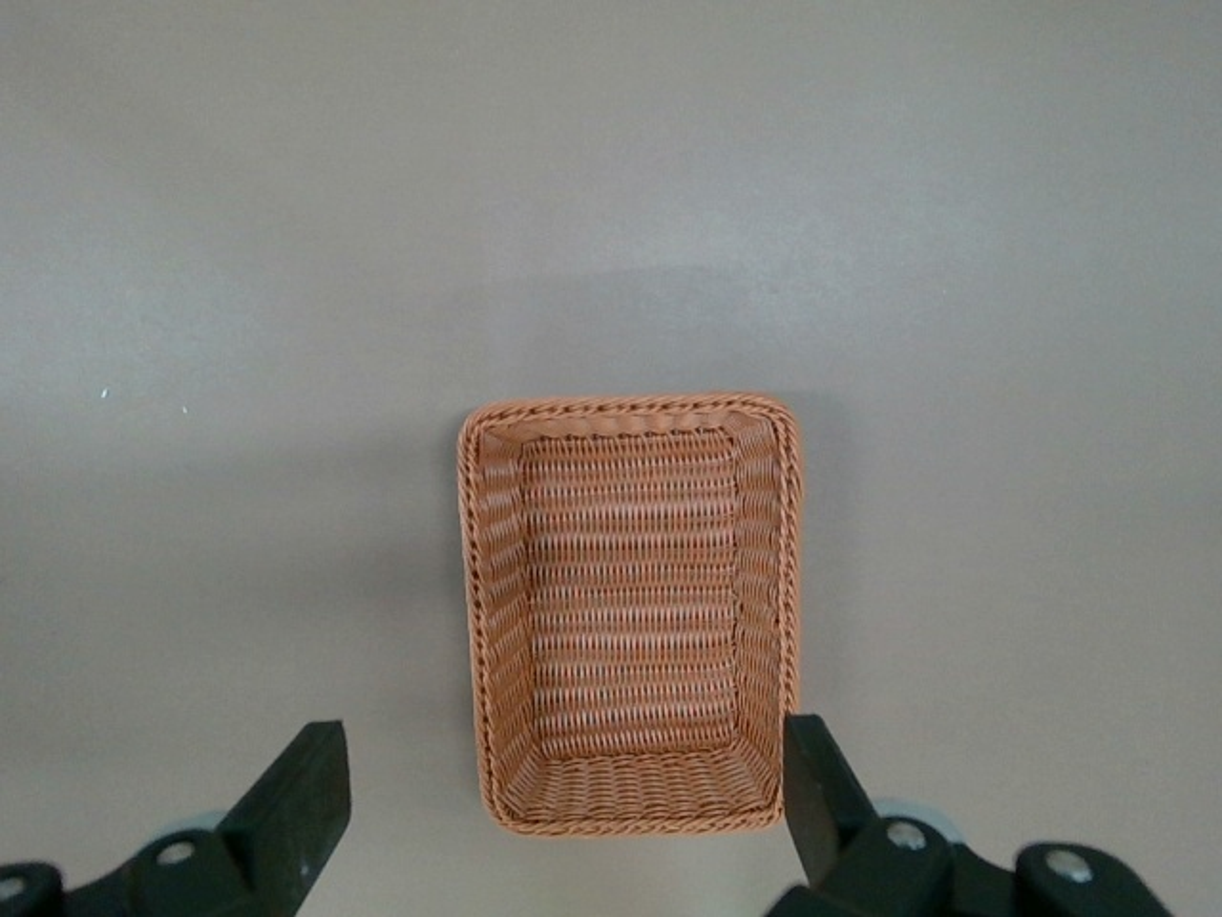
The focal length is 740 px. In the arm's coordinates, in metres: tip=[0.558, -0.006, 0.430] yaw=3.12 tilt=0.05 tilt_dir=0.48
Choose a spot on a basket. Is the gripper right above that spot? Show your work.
Basket: at (631, 524)
Spot straight below the gripper: (621, 461)
Gap right in the picture ≈ 0.006 m
Gap up in the picture ≈ -0.050 m
Picture right, in the arm's axes = (cos(yaw), sin(yaw)) = (cos(3.12), sin(3.12)) = (-1.000, 0.022)
Picture up, in the arm's axes = (-sin(yaw), cos(yaw)) = (-0.022, -1.000)
Move = gap right × picture right + gap up × picture up = 0.006 × (-1.000, 0.022) + (-0.050) × (-0.022, -1.000) = (-0.005, 0.050) m
Goal = tip + move = (0.558, -0.006) + (-0.005, 0.050) = (0.553, 0.044) m
Length of the move = √((-0.005)² + 0.050²) = 0.050 m
Lined up (within 0.02 m)? 0.050 ≥ 0.02, so no
